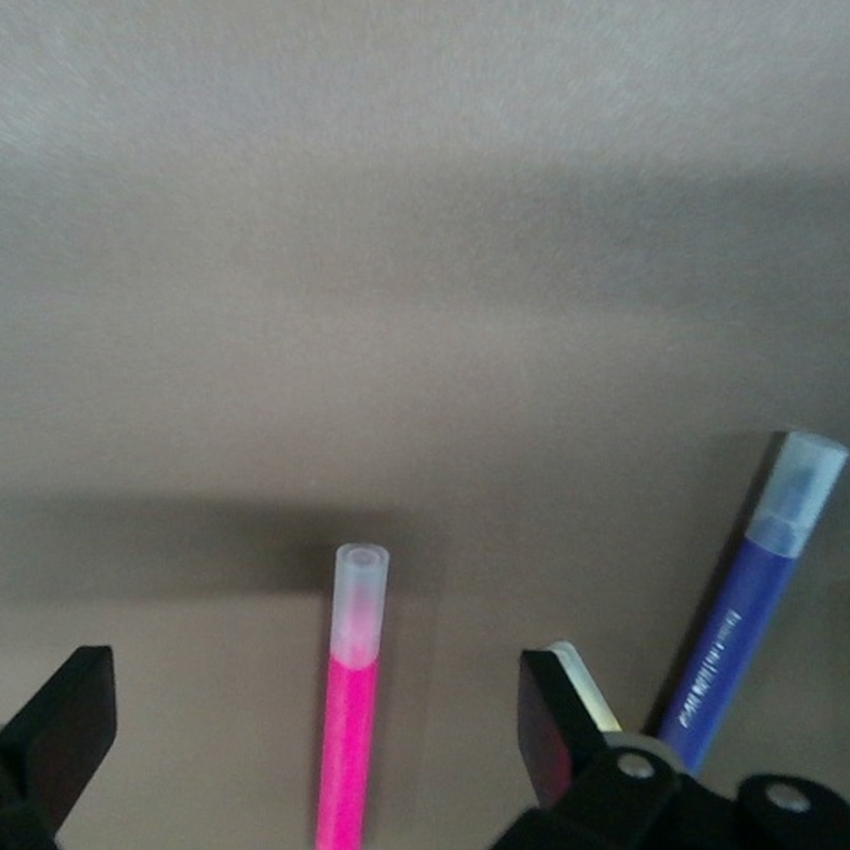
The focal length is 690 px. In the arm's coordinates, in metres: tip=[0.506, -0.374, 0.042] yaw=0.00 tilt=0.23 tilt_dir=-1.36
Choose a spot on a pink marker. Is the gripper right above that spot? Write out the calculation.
Pink marker: at (361, 563)
Where the gripper would land: (318, 585)
Gap right in the image ≈ 0.013 m
Gap up in the image ≈ 0.008 m
Image right, in the arm's axes = (cos(yaw), sin(yaw)) = (cos(0.00), sin(0.00)) = (1.000, 0.000)
Image up, in the arm's axes = (-sin(yaw), cos(yaw)) = (0.000, 1.000)
Move = gap right * image right + gap up * image up = 0.013 * (1.000, 0.000) + 0.008 * (0.000, 1.000) = (0.013, 0.008) m
Goal = tip + move = (0.506, -0.374) + (0.013, 0.008) = (0.519, -0.366) m
Distance to move = sqrt(0.013^2 + 0.008^2) = 0.015 m
Lined up (within 0.02 m)? 0.015 < 0.02, so yes
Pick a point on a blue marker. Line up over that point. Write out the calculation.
Blue marker: at (810, 460)
Where the gripper would land: (318, 585)
Gap right in the image ≈ 0.145 m
Gap up in the image ≈ 0.038 m
Image right, in the arm's axes = (cos(yaw), sin(yaw)) = (cos(0.00), sin(0.00)) = (1.000, 0.000)
Image up, in the arm's axes = (-sin(yaw), cos(yaw)) = (0.000, 1.000)
Move = gap right * image right + gap up * image up = 0.145 * (1.000, 0.000) + 0.038 * (0.000, 1.000) = (0.145, 0.038) m
Goal = tip + move = (0.506, -0.374) + (0.145, 0.038) = (0.651, -0.336) m
Distance to move = sqrt(0.145^2 + 0.038^2) = 0.150 m
Lined up before the move (within 0.02 m)? 0.150 >= 0.02, so no
